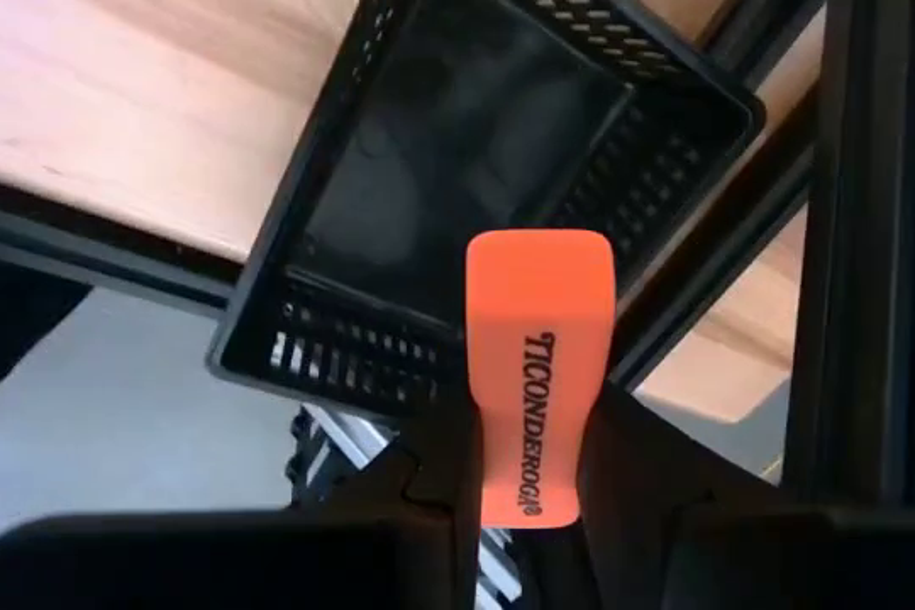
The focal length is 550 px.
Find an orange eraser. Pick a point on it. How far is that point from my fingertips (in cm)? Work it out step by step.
Where the fingertips would meet: at (532, 396), depth ≈ 10.9 cm
Orange eraser: at (539, 271), depth ≈ 7.9 cm
Forward = object depth − fingertip depth = 7.9 − 10.9 = -3.0 cm
Right of the fingertips ≈ -0.2 cm
Down from the fingertips ≈ -2.3 cm
Distance = √(forward² + right² + down²) = √((-3.0)² + (-0.2)² + (-2.3)²) = 3.8 cm
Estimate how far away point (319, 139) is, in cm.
14.4
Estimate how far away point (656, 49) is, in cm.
14.7
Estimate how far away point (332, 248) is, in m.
0.215
